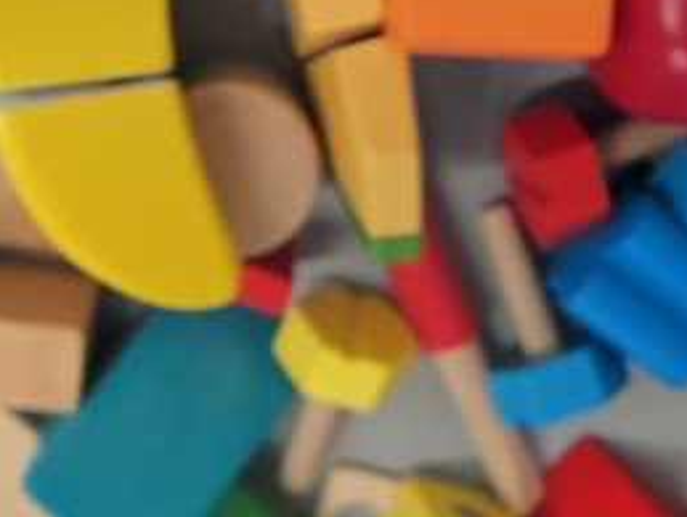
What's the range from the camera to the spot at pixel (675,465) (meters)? It's roughly 0.391 meters from the lens.
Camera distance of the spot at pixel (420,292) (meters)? It's roughly 0.351 meters from the lens.
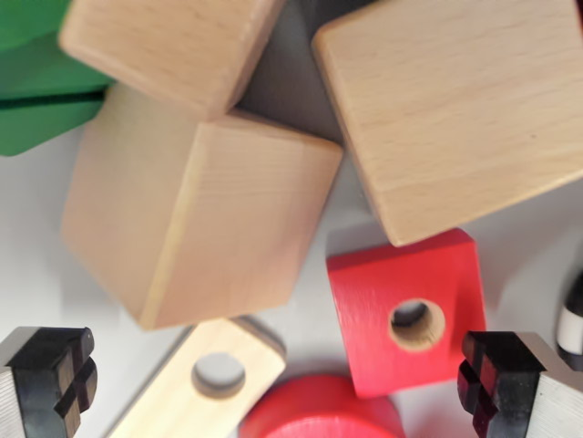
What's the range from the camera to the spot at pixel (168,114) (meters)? It's roughly 0.085 meters from the lens.
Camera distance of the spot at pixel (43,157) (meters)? It's roughly 0.108 meters from the lens.
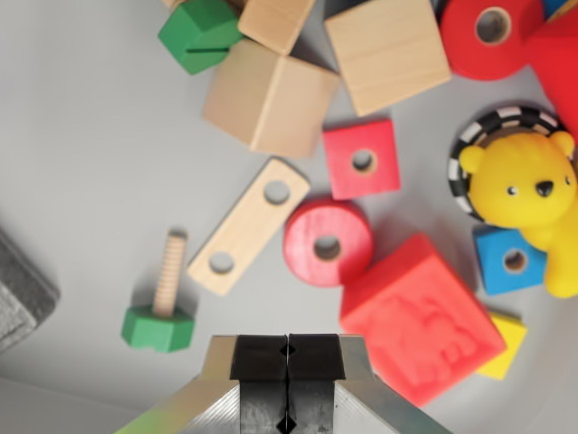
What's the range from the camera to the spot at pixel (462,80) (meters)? It's roughly 0.250 meters from the lens.
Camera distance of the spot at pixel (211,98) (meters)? It's roughly 0.253 meters from the lens.
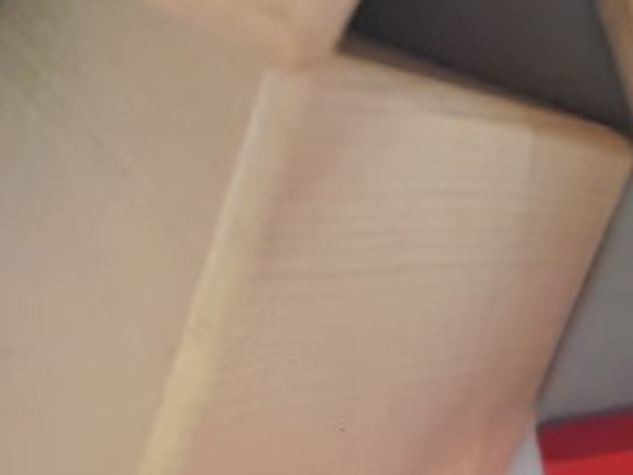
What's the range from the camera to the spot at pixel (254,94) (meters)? It's roughly 0.075 meters from the lens.
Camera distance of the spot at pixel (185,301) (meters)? It's roughly 0.079 meters from the lens.
